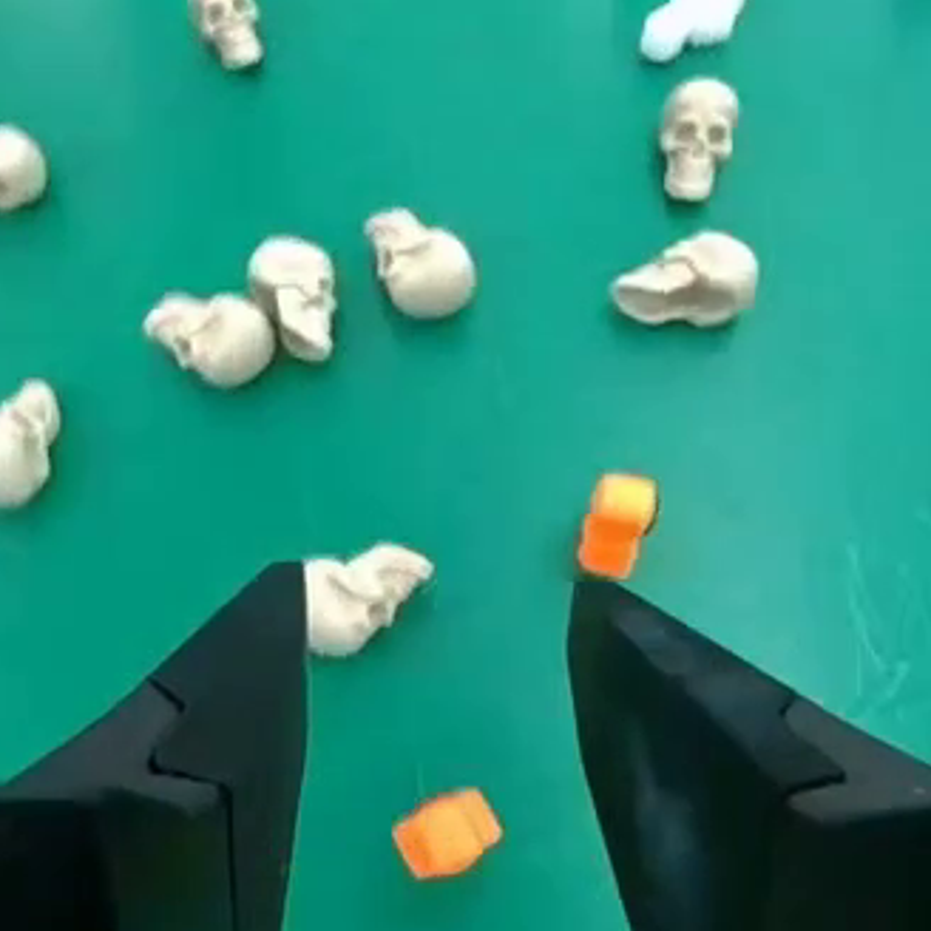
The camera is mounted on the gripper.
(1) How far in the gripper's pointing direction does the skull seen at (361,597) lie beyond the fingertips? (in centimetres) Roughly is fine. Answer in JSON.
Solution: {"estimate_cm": 8}
